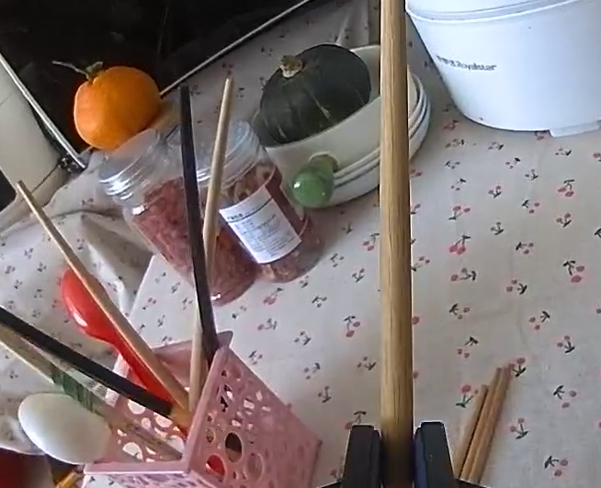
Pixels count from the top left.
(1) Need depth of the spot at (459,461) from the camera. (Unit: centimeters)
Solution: 26.4 cm.
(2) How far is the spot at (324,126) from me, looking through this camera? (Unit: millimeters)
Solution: 453 mm.
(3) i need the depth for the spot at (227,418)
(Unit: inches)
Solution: 10.3 in.
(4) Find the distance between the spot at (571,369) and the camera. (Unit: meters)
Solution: 0.268 m.
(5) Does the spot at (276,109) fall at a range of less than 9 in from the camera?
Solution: No.
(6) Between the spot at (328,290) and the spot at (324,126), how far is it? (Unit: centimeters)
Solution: 13.5 cm.
